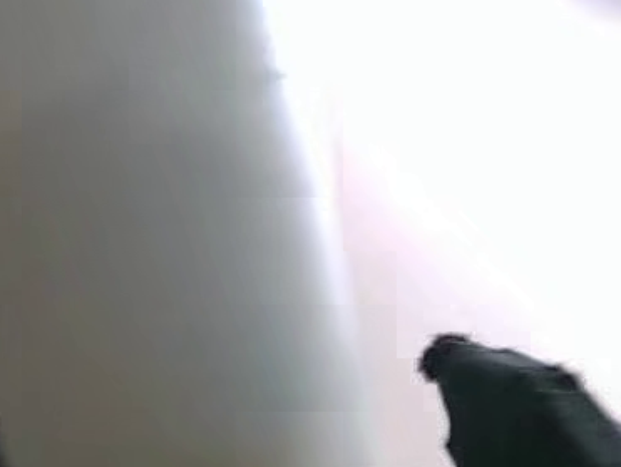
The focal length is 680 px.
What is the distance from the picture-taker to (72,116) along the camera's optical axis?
0.195ft

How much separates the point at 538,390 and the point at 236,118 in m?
0.046

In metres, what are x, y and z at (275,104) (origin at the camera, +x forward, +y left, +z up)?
(0.061, 0.003, 0.011)

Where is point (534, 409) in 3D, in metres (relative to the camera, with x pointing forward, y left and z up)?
(0.077, -0.025, -0.019)

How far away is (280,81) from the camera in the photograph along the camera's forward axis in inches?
2.43

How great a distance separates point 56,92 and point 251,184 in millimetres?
20

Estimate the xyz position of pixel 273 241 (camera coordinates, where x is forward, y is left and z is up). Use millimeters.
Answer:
(60, 3, -1)

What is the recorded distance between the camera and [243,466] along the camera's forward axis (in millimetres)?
58

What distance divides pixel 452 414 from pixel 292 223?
48 mm

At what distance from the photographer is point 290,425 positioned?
0.196 ft

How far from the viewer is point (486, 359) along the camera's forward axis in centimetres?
9.1

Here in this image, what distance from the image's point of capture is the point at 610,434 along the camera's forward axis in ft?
0.231

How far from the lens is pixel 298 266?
0.061 m

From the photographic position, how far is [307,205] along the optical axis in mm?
62

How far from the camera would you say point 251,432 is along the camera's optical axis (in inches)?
2.30
